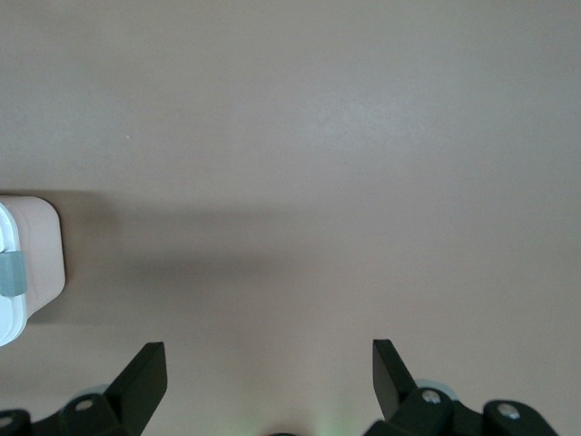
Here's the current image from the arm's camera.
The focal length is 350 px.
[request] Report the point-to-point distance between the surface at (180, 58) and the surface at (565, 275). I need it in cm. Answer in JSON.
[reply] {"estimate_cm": 77.4}
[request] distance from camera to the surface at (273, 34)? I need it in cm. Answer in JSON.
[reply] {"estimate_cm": 57.2}
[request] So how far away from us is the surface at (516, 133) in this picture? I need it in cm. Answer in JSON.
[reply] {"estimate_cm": 58.7}
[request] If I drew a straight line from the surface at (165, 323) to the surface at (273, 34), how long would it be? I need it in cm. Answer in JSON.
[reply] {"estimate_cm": 55.4}
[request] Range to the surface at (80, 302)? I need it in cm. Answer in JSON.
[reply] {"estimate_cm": 66.6}
